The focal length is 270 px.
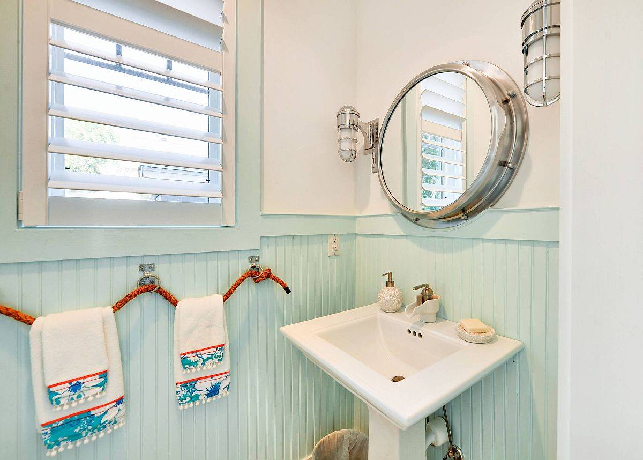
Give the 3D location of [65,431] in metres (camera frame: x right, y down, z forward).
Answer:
(-0.67, 0.53, 0.72)

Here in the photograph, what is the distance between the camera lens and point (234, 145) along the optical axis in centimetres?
102

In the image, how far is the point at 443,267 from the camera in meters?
1.03

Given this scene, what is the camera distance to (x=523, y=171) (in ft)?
2.74

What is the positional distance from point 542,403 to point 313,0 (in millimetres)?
1727

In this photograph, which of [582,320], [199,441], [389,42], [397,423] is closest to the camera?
[582,320]

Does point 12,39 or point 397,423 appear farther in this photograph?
point 12,39

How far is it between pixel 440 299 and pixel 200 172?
3.31ft

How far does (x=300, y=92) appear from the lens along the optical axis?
3.96 feet

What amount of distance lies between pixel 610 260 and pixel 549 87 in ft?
1.45

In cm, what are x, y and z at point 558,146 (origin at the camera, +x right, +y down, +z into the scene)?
(68, -24, 78)

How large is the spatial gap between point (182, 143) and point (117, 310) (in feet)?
1.87

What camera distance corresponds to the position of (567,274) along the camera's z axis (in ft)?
1.15

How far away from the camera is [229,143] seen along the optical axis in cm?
101

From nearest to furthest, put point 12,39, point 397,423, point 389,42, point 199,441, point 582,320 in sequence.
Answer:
point 582,320
point 397,423
point 12,39
point 199,441
point 389,42

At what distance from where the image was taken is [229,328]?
3.34 feet

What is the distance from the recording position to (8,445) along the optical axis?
0.71 metres

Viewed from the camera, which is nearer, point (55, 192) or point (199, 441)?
point (55, 192)

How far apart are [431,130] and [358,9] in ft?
2.83

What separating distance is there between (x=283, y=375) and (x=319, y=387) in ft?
0.70

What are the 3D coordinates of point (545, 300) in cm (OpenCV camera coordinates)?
(63, 20, 78)

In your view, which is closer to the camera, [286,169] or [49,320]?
[49,320]

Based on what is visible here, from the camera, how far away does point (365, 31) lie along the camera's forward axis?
1354 mm
